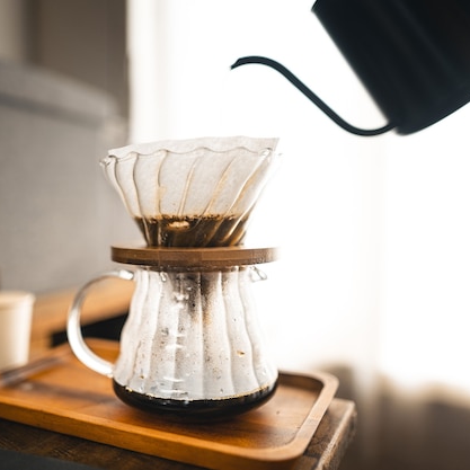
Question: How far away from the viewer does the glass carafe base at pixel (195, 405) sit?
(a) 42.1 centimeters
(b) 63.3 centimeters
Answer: (a)

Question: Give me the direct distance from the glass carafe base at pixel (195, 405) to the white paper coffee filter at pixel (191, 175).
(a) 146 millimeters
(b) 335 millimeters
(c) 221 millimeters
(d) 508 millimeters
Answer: (a)

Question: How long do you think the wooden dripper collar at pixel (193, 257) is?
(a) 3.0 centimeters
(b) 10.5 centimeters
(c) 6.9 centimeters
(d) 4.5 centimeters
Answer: (b)

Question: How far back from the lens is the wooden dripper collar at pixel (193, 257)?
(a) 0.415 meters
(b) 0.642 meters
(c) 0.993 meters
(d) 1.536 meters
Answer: (a)

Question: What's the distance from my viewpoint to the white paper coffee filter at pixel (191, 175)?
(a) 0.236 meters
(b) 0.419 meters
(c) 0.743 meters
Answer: (b)

